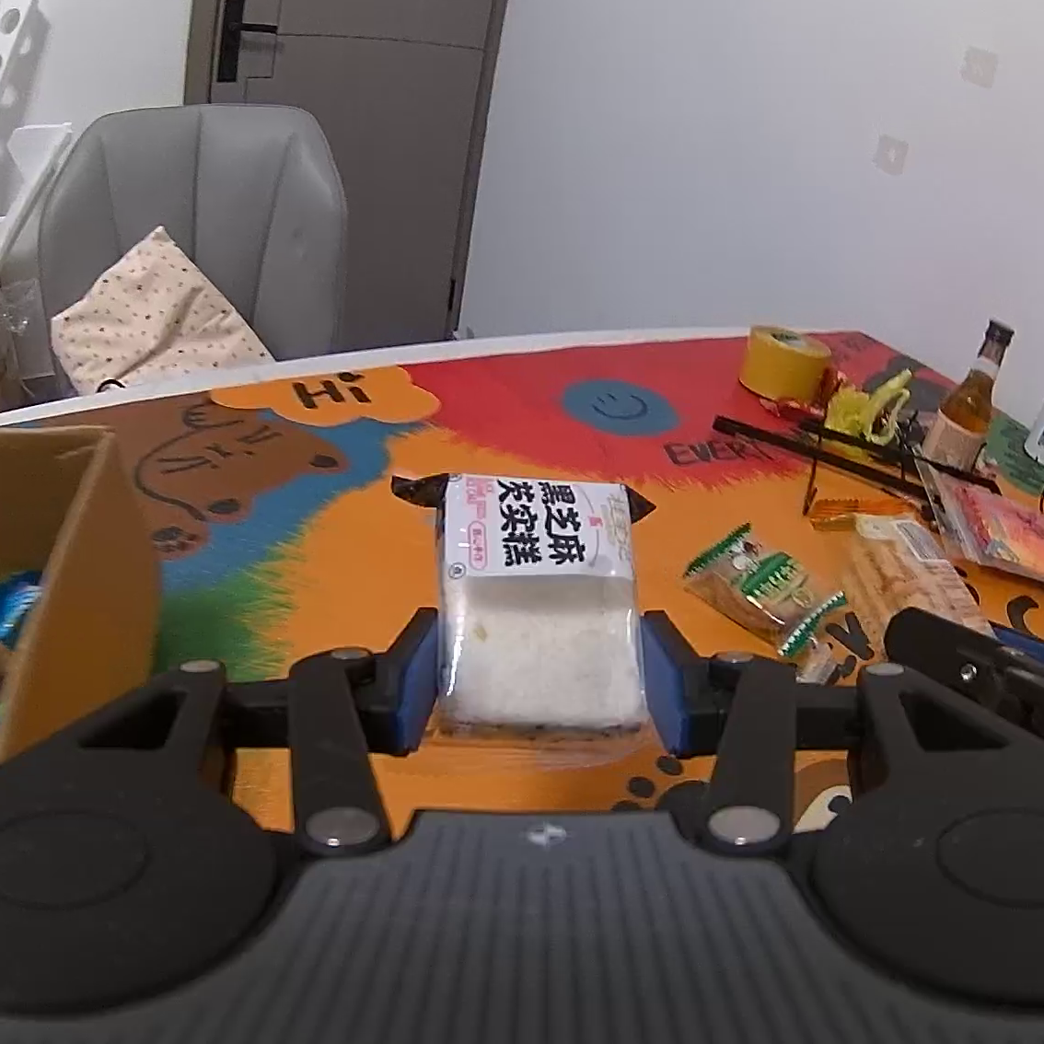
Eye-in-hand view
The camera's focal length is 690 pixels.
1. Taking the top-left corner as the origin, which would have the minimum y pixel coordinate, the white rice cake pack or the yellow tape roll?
The yellow tape roll.
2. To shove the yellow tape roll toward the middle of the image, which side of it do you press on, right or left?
Right.
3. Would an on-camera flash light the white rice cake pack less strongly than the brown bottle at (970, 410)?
No.
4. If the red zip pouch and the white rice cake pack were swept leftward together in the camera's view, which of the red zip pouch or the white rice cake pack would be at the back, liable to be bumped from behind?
The red zip pouch.
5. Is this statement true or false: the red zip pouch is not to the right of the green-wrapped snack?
False.
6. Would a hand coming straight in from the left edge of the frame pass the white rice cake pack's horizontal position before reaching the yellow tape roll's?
Yes.
